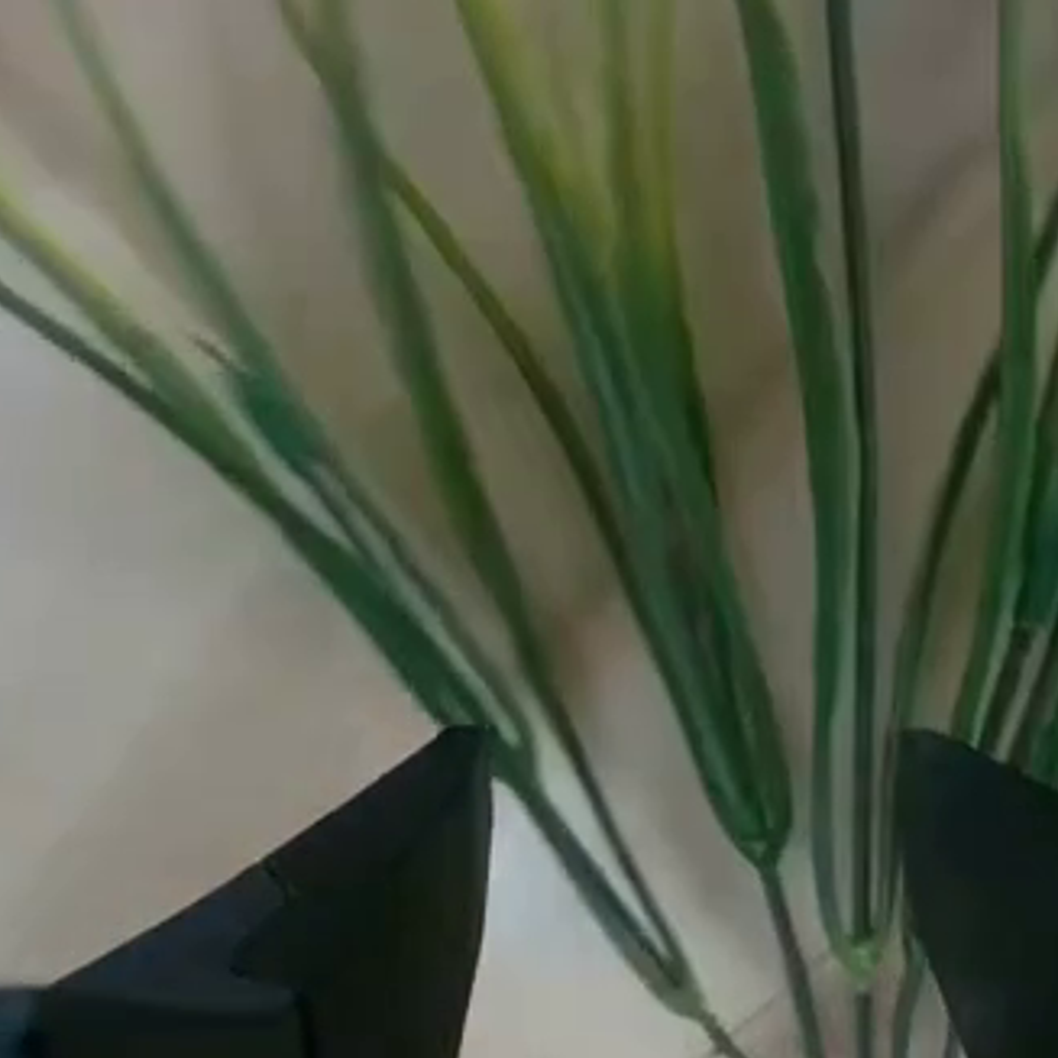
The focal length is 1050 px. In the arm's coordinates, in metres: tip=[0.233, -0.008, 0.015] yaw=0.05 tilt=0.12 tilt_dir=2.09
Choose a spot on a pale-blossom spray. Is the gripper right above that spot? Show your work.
Pale-blossom spray: pixel (626, 486)
Going straight down, the gripper lands at: (691, 685)
Gap right in the image ≈ -0.009 m
Gap up in the image ≈ 0.025 m
Image right, in the arm's axes = (cos(yaw), sin(yaw)) = (cos(0.05), sin(0.05)) = (0.999, 0.050)
Image up, in the arm's axes = (-sin(yaw), cos(yaw)) = (-0.050, 0.999)
Move = gap right · image right + gap up · image up = -0.009 · (0.999, 0.050) + 0.025 · (-0.050, 0.999) = (-0.010, 0.025) m
New position = tip + move = (0.233, -0.008) + (-0.010, 0.025) = (0.223, 0.017) m
Distance to move = √((-0.010)² + 0.025²) = 0.027 m
Lined up (within 0.02 m)? 0.027 ≥ 0.02, so no
